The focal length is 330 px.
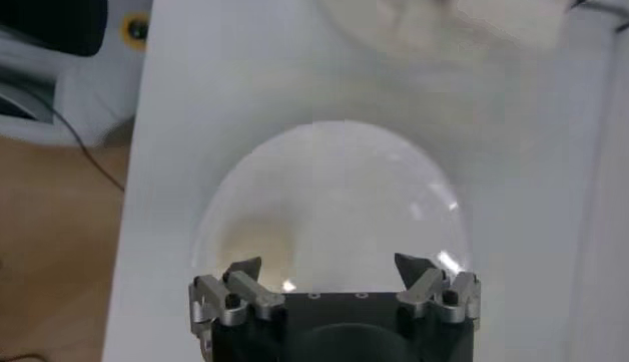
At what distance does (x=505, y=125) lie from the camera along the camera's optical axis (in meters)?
0.426

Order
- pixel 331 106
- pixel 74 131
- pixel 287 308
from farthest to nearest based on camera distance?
pixel 74 131
pixel 331 106
pixel 287 308

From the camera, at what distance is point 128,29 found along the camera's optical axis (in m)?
0.787

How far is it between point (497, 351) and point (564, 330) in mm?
112

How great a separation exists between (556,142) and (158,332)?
54.5 cm

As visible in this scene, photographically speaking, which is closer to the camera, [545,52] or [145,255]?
[145,255]

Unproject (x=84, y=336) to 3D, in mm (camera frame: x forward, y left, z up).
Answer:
(1019, 723, -488)

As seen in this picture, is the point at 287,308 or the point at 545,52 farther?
the point at 545,52

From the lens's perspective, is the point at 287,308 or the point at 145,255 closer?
the point at 287,308

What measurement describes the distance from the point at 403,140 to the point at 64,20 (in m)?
0.814

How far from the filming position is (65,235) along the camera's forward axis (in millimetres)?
999

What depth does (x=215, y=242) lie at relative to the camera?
0.339 metres

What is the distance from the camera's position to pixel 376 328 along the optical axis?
13.8cm

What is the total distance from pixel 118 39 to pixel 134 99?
141 millimetres

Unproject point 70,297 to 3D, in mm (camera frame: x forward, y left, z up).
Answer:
(1008, 757, -360)

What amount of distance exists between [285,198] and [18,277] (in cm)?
108.9

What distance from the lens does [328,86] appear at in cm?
37.7

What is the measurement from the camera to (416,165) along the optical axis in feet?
1.234

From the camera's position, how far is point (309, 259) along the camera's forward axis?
373 mm

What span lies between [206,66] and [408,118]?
0.774ft

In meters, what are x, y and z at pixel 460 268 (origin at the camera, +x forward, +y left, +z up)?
(0.394, -0.176, -0.105)

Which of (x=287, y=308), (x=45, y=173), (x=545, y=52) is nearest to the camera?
(x=287, y=308)

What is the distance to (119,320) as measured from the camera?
33.7cm
